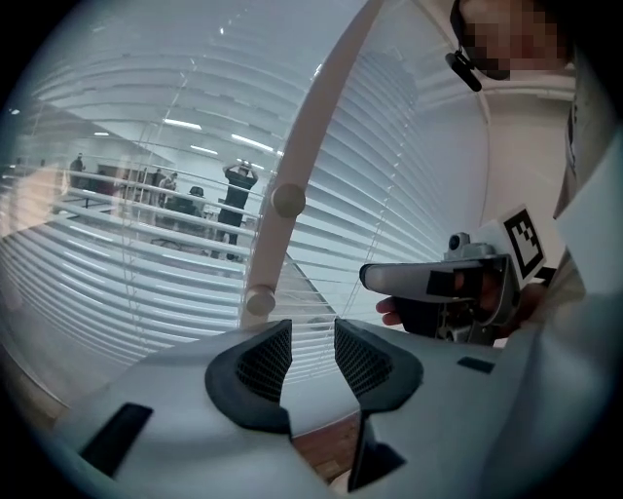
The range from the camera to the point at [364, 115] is 14.4 centimeters.
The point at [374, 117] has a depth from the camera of 14.9 centimeters.
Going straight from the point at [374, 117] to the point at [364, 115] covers 1.8 centimeters.
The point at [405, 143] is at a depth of 18.6 centimeters.
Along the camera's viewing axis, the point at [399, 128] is 17.0 centimeters out.
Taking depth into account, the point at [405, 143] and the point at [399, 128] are 2.8 centimeters apart.
